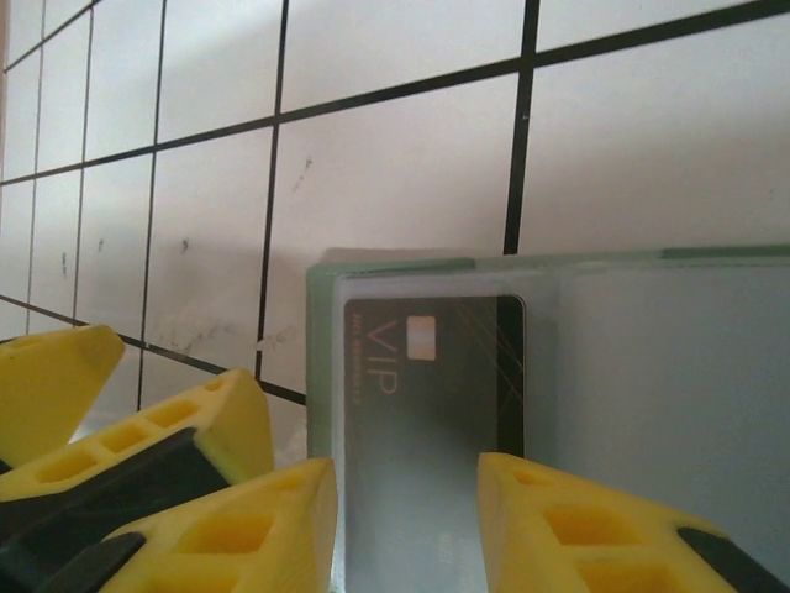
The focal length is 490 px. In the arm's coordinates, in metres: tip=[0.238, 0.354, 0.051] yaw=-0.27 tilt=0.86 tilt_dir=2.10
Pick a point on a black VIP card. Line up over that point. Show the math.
Black VIP card: pixel (435, 365)
Spot straight below the gripper: (496, 450)
Offset right in the picture ≈ -0.017 m
Offset up in the picture ≈ 0.021 m
Picture right, in the arm's axes = (cos(yaw), sin(yaw)) = (cos(-0.27), sin(-0.27)) = (0.964, -0.267)
Picture up, in the arm's axes = (-sin(yaw), cos(yaw)) = (0.267, 0.964)
Move = offset right × picture right + offset up × picture up = -0.017 × (0.964, -0.267) + 0.021 × (0.267, 0.964) = (-0.011, 0.025) m
Goal = tip + move = (0.238, 0.354) + (-0.011, 0.025) = (0.227, 0.379) m
Distance to move = √((-0.011)² + 0.025²) = 0.027 m
Lined up to begin with (within 0.02 m)? 0.027 ≥ 0.02, so no
